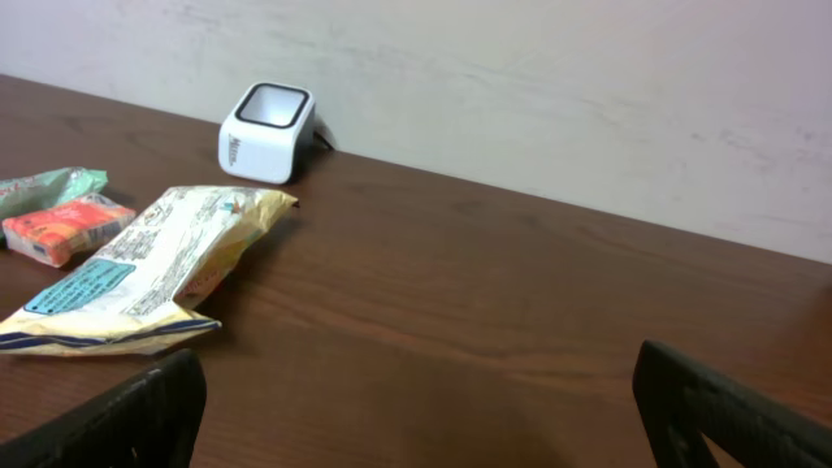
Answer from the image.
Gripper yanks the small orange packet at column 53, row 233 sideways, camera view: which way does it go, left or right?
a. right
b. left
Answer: a.
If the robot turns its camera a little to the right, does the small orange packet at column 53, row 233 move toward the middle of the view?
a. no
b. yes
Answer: a.
